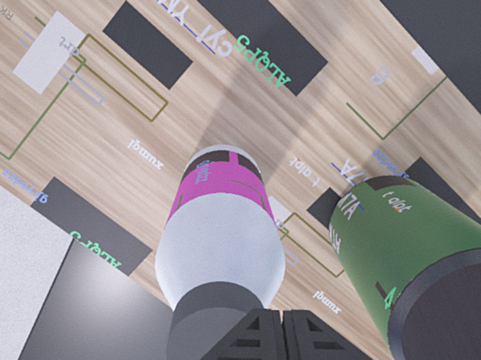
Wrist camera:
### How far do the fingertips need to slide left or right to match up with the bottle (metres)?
left: 0.018 metres

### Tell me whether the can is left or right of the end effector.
right

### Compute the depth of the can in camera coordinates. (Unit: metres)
roughly 0.168 metres

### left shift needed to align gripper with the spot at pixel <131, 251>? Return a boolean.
true

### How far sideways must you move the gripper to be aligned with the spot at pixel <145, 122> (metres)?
left: 0.071 metres

